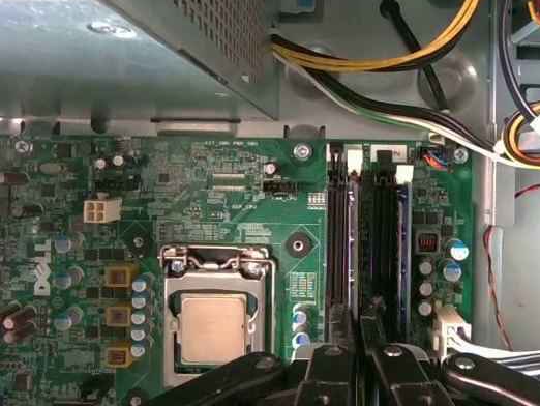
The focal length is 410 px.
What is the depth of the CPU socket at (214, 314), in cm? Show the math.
Real size ≈ 5.0 cm
Edge pixels: (163, 316), (274, 312)
Apparent size = √((274 - 163)² + (316 - 312)²) = 111 px
Depth = focal length · real size / apparent size = 410 · 5.0 / 111 = 18.5 cm
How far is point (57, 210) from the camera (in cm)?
19.2
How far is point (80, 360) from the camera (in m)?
0.191
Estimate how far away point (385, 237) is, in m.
0.175
